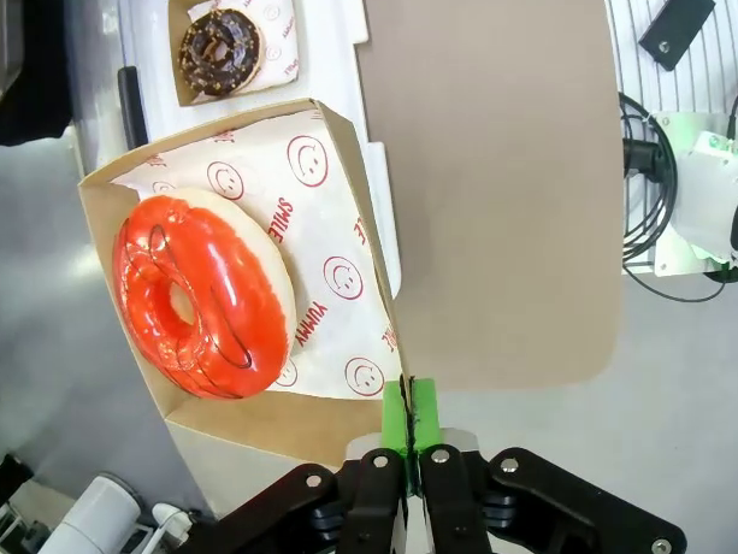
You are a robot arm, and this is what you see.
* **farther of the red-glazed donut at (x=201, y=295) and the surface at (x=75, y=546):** the surface at (x=75, y=546)
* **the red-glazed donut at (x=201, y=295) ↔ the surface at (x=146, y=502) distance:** 3033 mm
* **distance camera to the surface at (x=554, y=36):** 357 mm
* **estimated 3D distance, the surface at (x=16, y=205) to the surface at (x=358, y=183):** 2383 mm
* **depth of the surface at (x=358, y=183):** 136 mm
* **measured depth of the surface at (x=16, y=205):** 1679 mm
